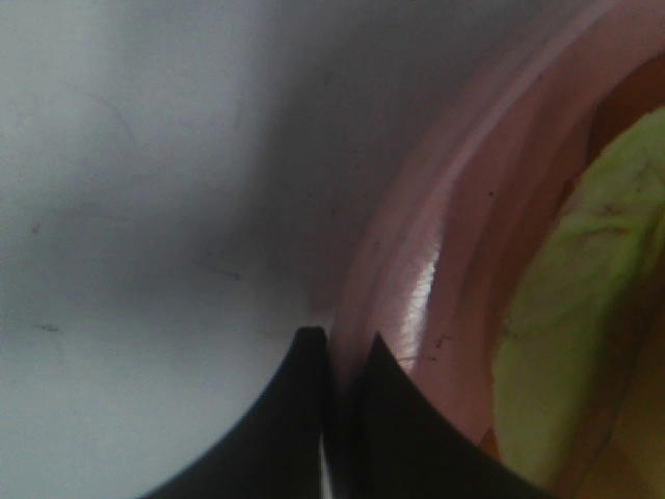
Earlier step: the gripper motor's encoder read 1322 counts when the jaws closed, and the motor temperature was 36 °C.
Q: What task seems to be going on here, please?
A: The gripper seems to be grasping the rim of a pink dish, perhaps to move it.
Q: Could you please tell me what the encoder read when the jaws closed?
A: 1322 counts
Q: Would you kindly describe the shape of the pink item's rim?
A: Curved, like part of a circle
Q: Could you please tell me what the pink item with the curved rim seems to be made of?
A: Probably plastic or glazed ceramic
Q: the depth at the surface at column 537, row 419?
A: About 120 millimeters
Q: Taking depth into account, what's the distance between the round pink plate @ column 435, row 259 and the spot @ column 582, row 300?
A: About 32 millimeters
